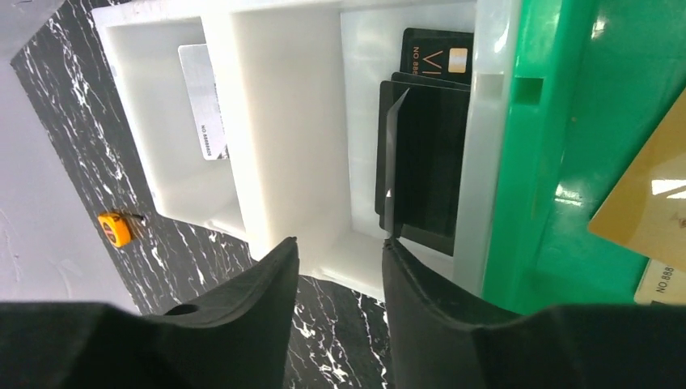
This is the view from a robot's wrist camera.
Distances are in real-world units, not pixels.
I'd like to know the distance between the spot at 98,23 and the spot at 488,168. A rough figure will do.

The vector from the spot at 98,23 to the spot at 488,168 has a length of 243mm.

At what distance from the camera does the spot at 435,38 appear? A rough figure will do.

The range from the camera to the spot at 435,38 is 172mm.

Tell me which of the spot at 374,69 and the spot at 311,332 sits nearer to the lens.

Of the two, the spot at 374,69 and the spot at 311,332, the one nearest the camera is the spot at 374,69.

How far would I have to move to get from the spot at 446,217 to the spot at 419,185 in a straight line? A rough figure will do.

A string stretched from the spot at 446,217 to the spot at 419,185 would measure 24mm.

Measure the spot at 374,69 to the spot at 435,38, straight line. A rough figure will do.

The distance from the spot at 374,69 to the spot at 435,38 is 39mm.

Where along the depth axis is the spot at 488,168, counting from the camera? A rough figure will do.

The image puts the spot at 488,168 at a depth of 104mm.

Depth estimate for the spot at 419,185, please. A rough figure will do.

In camera coordinates, the spot at 419,185 has a depth of 198mm.

Estimate how far from the lens the spot at 446,217 is. A rough figure will do.

In this image, the depth of the spot at 446,217 is roughly 198mm.

